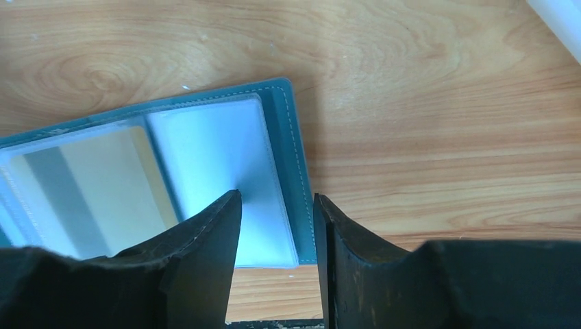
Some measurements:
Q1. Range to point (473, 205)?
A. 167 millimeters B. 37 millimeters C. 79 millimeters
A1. A.

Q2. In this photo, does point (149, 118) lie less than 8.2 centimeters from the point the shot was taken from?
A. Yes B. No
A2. B.

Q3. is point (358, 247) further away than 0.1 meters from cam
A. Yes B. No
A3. B.

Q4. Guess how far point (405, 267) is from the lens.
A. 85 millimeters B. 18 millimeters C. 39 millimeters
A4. C.

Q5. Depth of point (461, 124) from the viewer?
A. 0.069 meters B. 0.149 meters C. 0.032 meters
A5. B.

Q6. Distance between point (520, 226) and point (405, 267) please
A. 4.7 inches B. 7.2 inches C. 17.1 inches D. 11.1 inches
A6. B.

